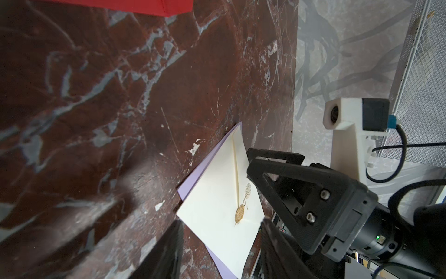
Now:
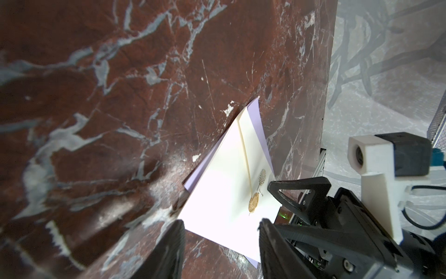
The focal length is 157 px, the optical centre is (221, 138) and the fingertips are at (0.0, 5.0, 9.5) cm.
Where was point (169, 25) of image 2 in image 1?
[120, 82]
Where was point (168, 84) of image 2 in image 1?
[122, 140]
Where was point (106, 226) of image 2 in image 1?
out of view
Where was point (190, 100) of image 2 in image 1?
[149, 150]
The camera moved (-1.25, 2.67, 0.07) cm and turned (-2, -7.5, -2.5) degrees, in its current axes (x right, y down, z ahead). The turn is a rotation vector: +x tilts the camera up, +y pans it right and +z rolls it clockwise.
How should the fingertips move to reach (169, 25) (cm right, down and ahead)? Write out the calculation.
In image 1: (120, 82)
Lens distortion: small
With the camera's turn undone = (120, 82) rotated by (2, 7.5, 2.5) degrees = (148, 76)
Disparity in y = 76 − 25 = 51 px
Pixels from centre = 76 − 138 = -62 px
Depth = (focal length × move down − pixels from centre × move ahead) / disparity = (157 × 2.67 − (-62) × 0.07) / 51 = (419.19 − (-4.34)) / 51 = 423.53 / 51 = 8.3 cm
Right of the camera ≈ -2.8 cm
Down from the camera ≈ -5.6 cm
From the fingertips = (right, down, depth) − fingertips = (-2.8, -5.6, 8.3) − (0.0, 5.0, 9.5) = (-2.8, -10.6, -1.2) cm
Between the fingers? no
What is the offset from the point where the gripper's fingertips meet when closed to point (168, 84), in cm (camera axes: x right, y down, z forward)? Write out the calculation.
In image 1: (122, 140)
Lens distortion: small
With the camera's turn undone = (122, 140) rotated by (2, 7.5, 2.5) degrees = (149, 131)
Disparity in y = 131 − 84 = 47 px
Pixels from centre = 131 − 138 = -7 px
Depth = (focal length × move down − pixels from centre × move ahead) / disparity = (157 × 2.67 − (-7) × 0.07) / 47 = (419.19 − (-0.49)) / 47 = 419.68 / 47 = 8.9 cm
Right of the camera ≈ -3.0 cm
Down from the camera ≈ -2.9 cm
From the fingertips = (right, down, depth) − fingertips = (-3.0, -2.9, 8.9) − (0.0, 5.0, 9.5) = (-3.0, -7.9, -0.6) cm
Between the fingers? no
